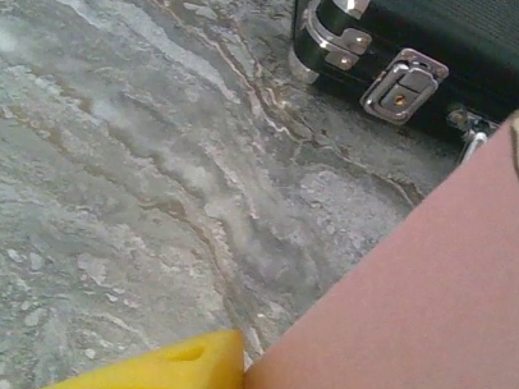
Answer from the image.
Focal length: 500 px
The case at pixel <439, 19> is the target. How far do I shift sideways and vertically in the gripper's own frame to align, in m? right: 0.043 m / up: 0.035 m
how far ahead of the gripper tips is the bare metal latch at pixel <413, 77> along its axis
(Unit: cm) 15.8 cm
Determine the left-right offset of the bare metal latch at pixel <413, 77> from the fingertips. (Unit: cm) right: 3.2 cm
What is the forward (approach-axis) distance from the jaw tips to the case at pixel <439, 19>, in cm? 16.4 cm
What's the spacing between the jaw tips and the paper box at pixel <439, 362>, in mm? 40 mm
